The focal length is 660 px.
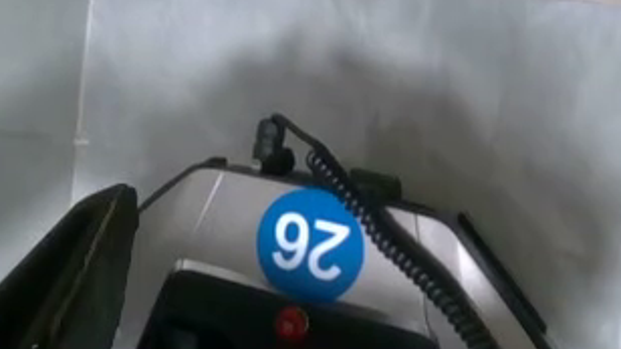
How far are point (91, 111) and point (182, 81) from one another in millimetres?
146

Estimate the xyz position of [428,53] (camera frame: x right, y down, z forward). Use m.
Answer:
(0.130, -0.132, 0.736)

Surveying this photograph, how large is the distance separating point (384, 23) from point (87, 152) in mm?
441

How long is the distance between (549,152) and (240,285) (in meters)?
0.357

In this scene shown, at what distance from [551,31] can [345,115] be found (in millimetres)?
242

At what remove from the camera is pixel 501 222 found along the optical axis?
717mm

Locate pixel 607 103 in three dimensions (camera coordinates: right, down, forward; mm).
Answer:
(305, -72, 669)

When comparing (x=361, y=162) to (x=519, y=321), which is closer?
(x=519, y=321)

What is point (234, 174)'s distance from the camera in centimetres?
57.2

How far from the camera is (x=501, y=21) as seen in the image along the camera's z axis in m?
0.704

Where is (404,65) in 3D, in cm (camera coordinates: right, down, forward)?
(10.5, -12.1, 74.7)

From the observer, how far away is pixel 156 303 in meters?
0.607

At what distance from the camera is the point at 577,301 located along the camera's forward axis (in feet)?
2.258

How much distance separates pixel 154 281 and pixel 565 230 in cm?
42.6

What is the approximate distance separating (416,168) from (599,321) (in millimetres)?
259

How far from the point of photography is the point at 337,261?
0.536 m

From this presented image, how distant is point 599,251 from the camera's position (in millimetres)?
679

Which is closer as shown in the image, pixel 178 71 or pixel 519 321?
pixel 519 321

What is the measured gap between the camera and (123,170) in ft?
2.939

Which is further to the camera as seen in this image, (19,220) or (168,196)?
(19,220)

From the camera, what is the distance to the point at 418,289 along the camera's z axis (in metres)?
0.513
